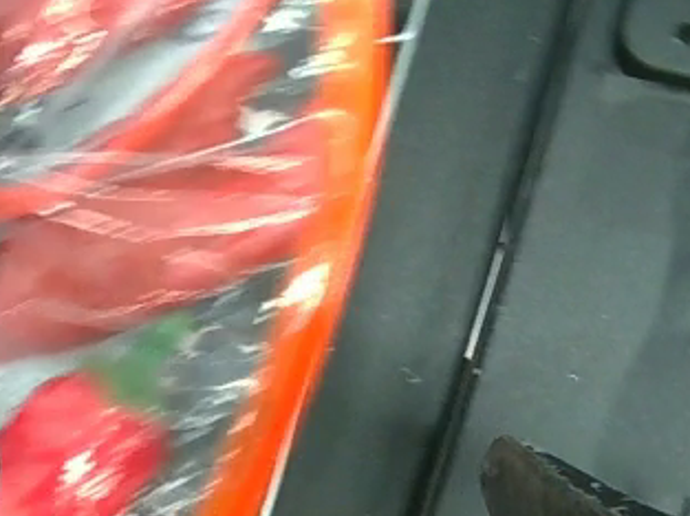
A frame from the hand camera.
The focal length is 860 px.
From where the picture was taken, the black rail @ (x=433, y=477) is about 235 mm away.
Measured from the camera, the point at (x=552, y=153) is 239 mm away.
Seen from the camera, the orange zip strip @ (x=283, y=345) lies at a depth of 235 mm.
Measured point to point, the red chili @ (x=54, y=486) and the orange zip strip @ (x=283, y=345) are 74 mm apart.
The point at (x=669, y=164) appears at a camera distance of 234 mm.
The black rail @ (x=433, y=477) and the point at (x=71, y=62) are 156 mm apart.
The real-world distance between the point at (x=669, y=164) and the point at (x=146, y=395) is approximately 150 mm.
The depth at the point at (x=316, y=375) is 241 mm.
